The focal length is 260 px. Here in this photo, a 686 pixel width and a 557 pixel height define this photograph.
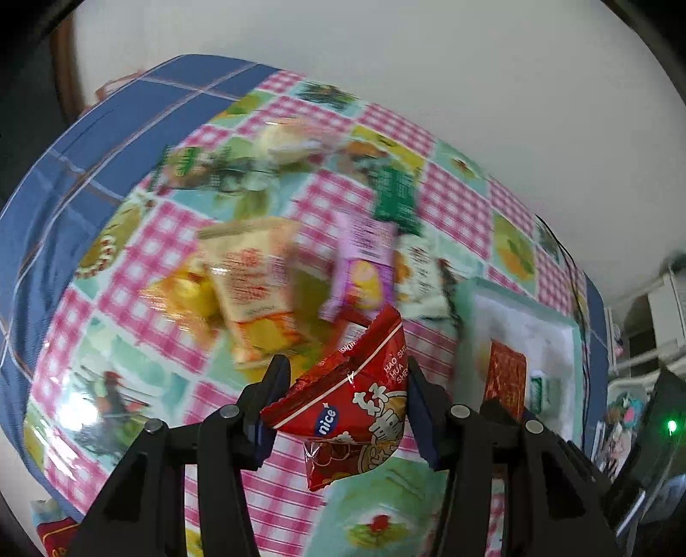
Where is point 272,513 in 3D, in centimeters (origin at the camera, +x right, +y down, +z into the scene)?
(-5.3, 16.9, 14.5)

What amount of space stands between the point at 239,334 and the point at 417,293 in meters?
0.160

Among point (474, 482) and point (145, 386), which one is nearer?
point (474, 482)

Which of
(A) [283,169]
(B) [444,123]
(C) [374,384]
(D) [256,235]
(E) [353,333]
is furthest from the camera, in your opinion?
(B) [444,123]

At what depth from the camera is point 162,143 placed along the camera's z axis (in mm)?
226

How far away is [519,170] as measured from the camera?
372 mm

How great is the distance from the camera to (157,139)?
0.227 metres

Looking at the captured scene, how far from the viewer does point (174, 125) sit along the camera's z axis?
24.0 centimetres

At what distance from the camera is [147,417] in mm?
144

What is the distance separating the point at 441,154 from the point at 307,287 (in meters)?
0.319

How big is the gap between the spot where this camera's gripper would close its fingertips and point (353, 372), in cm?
4.3

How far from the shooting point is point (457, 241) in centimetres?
30.3

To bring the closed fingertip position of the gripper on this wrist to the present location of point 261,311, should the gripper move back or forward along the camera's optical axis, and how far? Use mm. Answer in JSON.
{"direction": "forward", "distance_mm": 31}

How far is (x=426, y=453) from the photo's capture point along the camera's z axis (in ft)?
0.227

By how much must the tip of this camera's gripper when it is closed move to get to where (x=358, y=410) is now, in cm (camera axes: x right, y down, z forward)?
(0.6, 0.5, -4.6)

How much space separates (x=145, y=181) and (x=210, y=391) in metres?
0.227

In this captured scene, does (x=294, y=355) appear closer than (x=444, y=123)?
Yes

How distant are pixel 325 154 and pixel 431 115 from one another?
0.235m

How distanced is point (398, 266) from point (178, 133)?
1.023 ft

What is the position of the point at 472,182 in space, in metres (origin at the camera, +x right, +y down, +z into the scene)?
(0.212, -0.181, 0.362)

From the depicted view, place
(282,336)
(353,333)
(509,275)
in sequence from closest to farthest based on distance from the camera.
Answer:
(282,336) → (353,333) → (509,275)

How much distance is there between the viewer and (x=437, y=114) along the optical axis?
1.157ft

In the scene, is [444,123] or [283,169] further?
[444,123]

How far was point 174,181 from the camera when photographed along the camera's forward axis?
207 millimetres

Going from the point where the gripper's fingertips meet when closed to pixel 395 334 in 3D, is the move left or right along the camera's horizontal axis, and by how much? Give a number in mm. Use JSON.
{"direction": "right", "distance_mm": 21}

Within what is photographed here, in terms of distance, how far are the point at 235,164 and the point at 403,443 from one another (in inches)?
12.75

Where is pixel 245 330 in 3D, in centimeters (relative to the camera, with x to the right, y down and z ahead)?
(-6.2, 2.3, 16.1)
